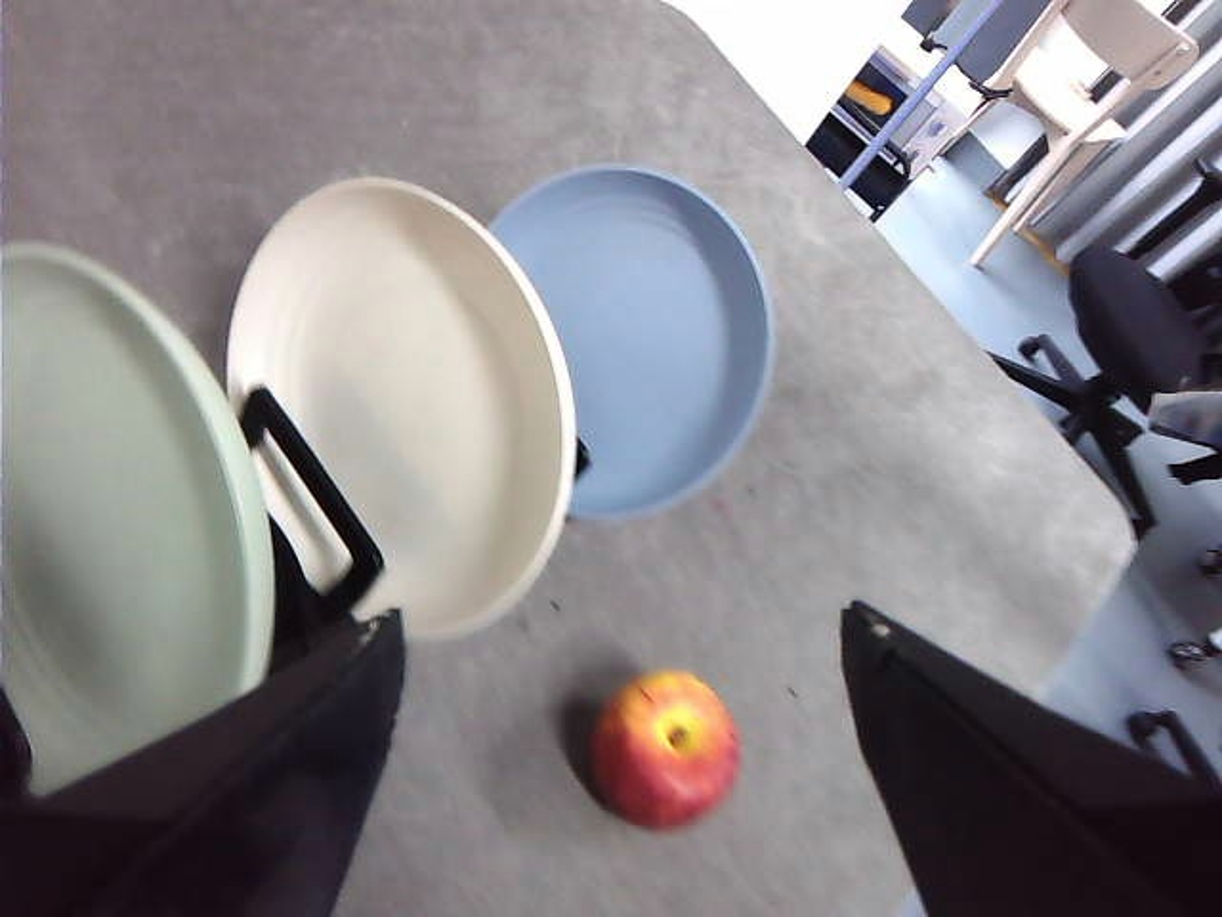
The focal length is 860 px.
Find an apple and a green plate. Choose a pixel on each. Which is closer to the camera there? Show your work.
Apple: at (663, 747), depth ≈ 42.1 cm
Green plate: at (107, 518), depth ≈ 33.0 cm
Comparison: 33.0 < 42.1
Answer: green plate
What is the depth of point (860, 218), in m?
0.971
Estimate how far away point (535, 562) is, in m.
0.365
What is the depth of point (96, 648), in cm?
34.2
